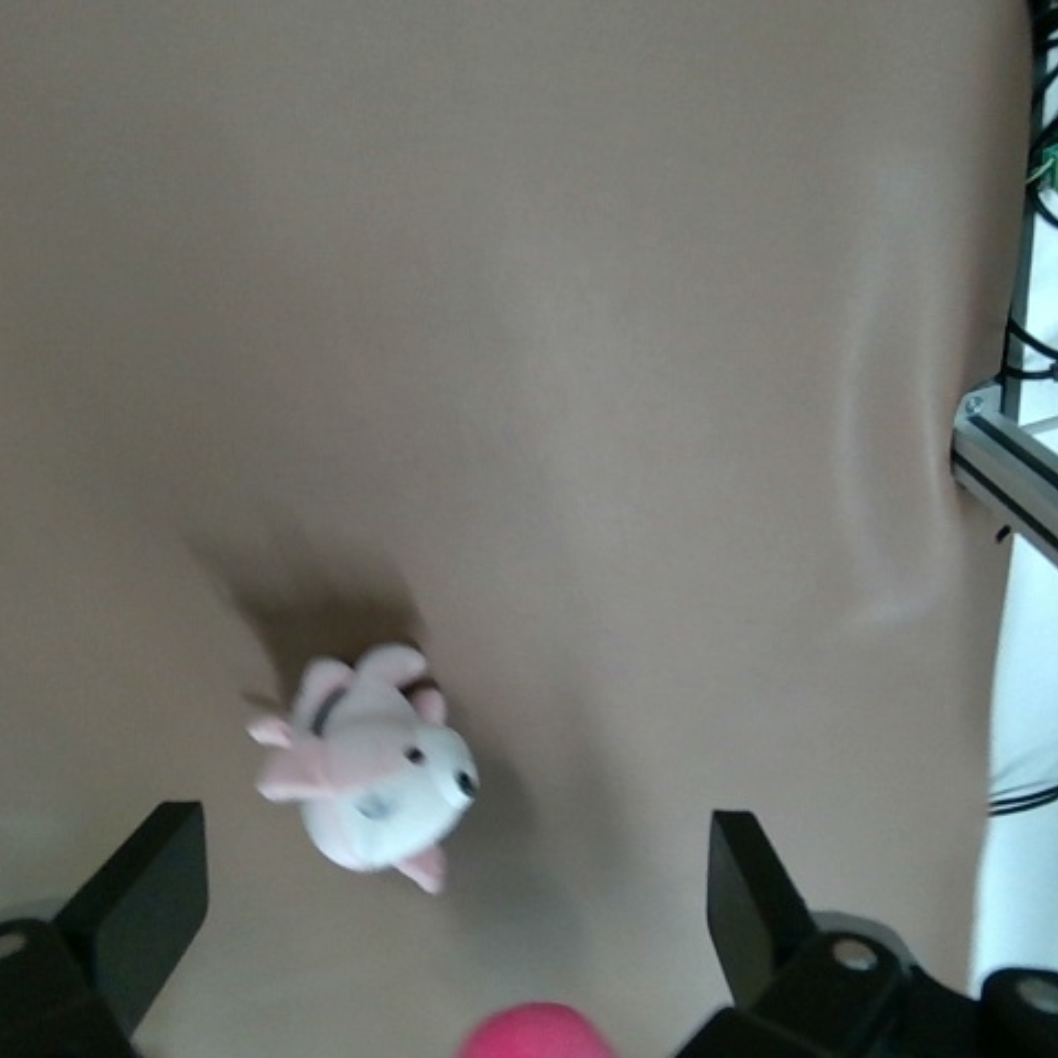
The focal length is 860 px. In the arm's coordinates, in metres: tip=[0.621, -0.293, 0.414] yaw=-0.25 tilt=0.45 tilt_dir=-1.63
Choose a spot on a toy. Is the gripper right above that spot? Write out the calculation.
Toy: at (380, 776)
Spot straight below the gripper: (427, 309)
Offset right in the picture ≈ -0.052 m
Offset up in the picture ≈ -0.276 m
Picture right, in the arm's axes = (cos(yaw), sin(yaw)) = (cos(-0.25), sin(-0.25)) = (0.969, -0.247)
Picture up, in the arm's axes = (-sin(yaw), cos(yaw)) = (0.247, 0.969)
Move = offset right × picture right + offset up × picture up = -0.052 × (0.969, -0.247) + (-0.276) × (0.247, 0.969) = (-0.119, -0.255) m
Goal = tip + move = (0.621, -0.293) + (-0.119, -0.255) = (0.502, -0.548) m
Distance to move = √((-0.119)² + (-0.255)²) = 0.281 m
Lined up (within 0.02 m)? 0.281 ≥ 0.02, so no
